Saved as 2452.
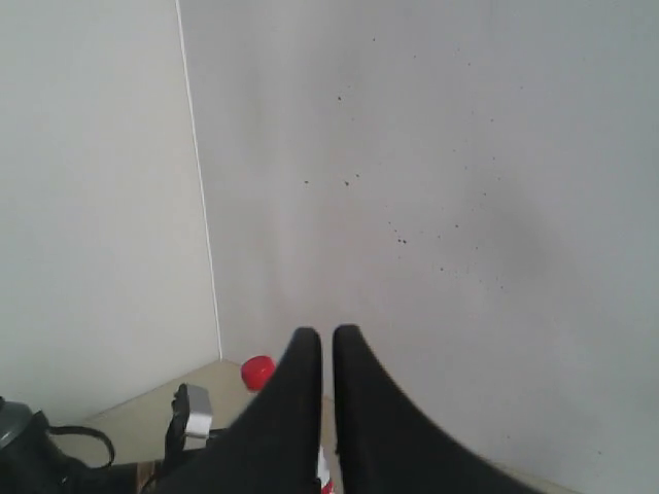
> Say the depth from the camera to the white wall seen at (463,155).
70.6 centimeters
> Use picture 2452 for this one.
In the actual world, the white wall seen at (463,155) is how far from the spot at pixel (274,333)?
56.0 centimeters
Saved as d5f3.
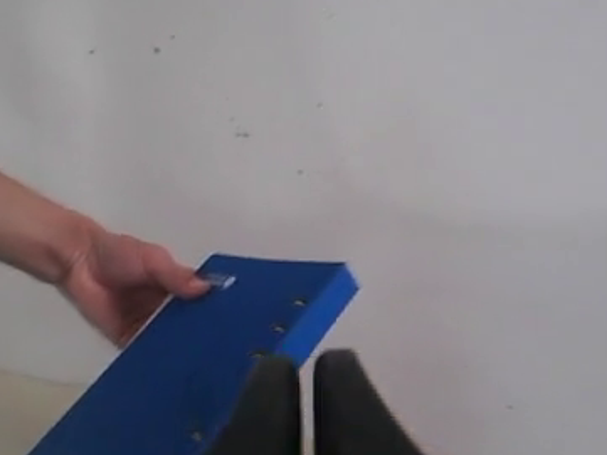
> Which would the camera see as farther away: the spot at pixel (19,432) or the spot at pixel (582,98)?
the spot at pixel (19,432)
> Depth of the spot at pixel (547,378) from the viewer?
77.2 centimeters
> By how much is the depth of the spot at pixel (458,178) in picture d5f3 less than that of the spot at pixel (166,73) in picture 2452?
26.2 centimeters
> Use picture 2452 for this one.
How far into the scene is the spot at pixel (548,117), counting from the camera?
62.7 centimeters
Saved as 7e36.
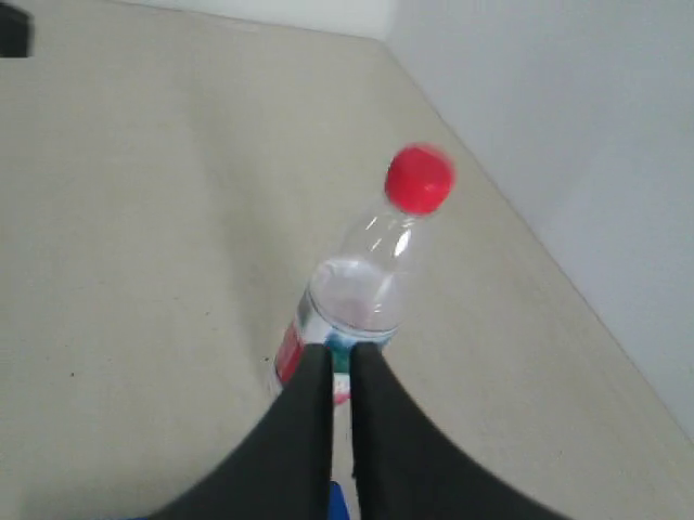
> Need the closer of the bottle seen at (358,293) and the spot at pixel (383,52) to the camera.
the bottle seen at (358,293)
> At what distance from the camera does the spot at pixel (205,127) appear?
62.0 centimeters
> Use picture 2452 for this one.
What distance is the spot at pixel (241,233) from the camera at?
105.8 centimeters
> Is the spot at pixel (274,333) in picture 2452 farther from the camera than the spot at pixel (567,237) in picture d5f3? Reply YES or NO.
YES
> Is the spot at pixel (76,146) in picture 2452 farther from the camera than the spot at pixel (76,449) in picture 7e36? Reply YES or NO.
YES
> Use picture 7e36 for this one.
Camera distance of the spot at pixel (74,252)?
43.9 centimeters
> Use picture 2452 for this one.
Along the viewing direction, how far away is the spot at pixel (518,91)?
64.3 centimeters
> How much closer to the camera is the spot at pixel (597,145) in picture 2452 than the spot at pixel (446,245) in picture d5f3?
18.7 centimeters
